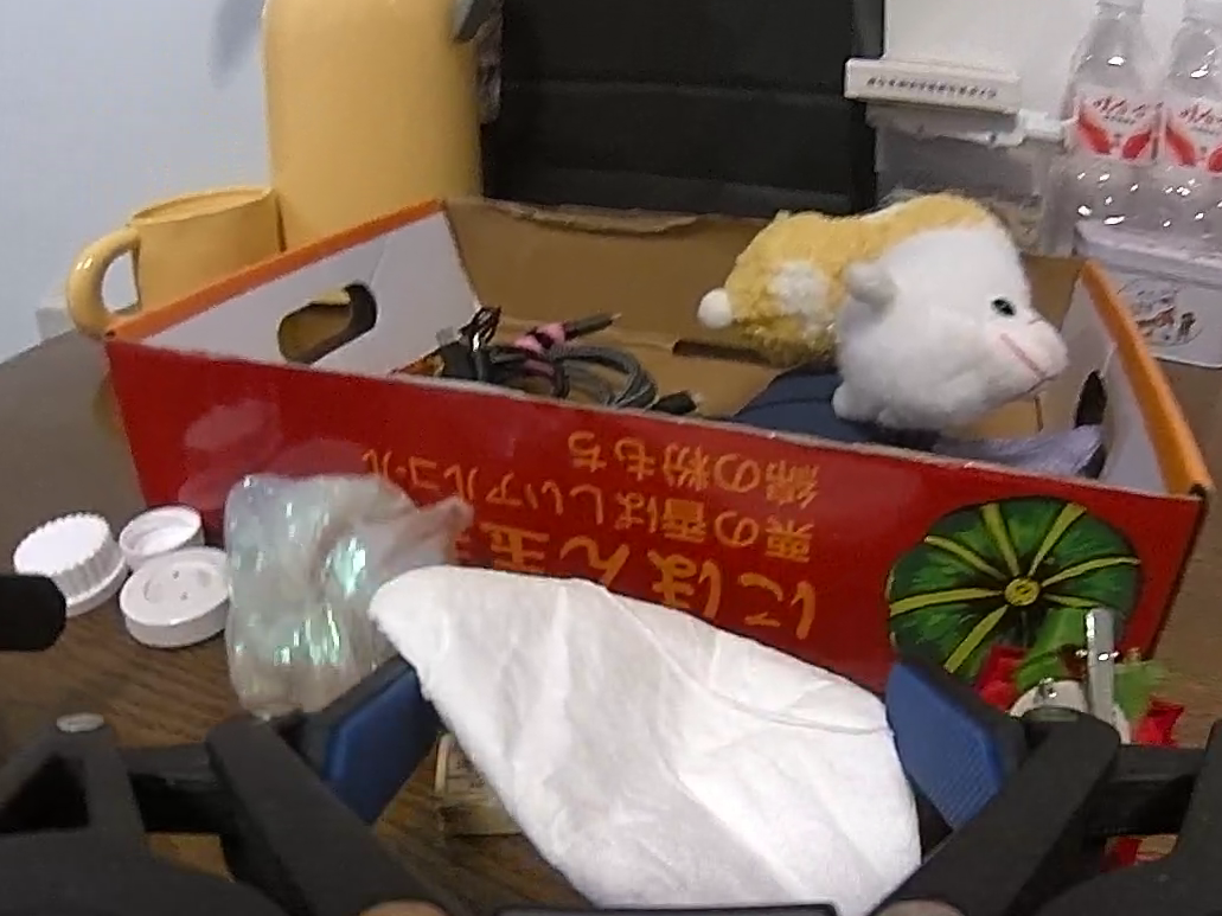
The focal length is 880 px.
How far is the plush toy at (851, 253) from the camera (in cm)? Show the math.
Actual size ≈ 8.5 cm
Edge pixels: (737, 330), (940, 194)
Size in pixels = √((940 − 737)² + (330 − 194)²) = 244 px
Distance from the camera = focal length × actual size / size in pixels = 880 × 8.5 / 244 = 30.7 cm
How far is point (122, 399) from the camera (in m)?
0.261
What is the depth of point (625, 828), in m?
0.105
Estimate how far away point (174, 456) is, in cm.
26.2
